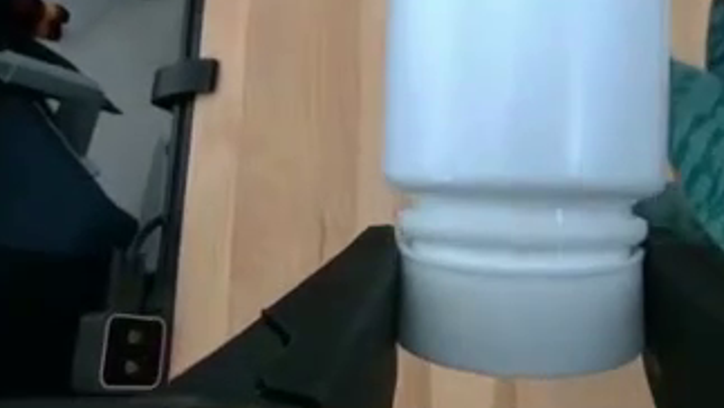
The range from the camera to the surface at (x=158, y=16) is 2.028m.
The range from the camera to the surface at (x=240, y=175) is 0.497m.
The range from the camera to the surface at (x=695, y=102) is 0.143m.
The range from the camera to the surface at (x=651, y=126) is 0.089m.
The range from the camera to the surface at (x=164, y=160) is 0.539m.
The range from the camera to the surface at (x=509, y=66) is 0.086m.
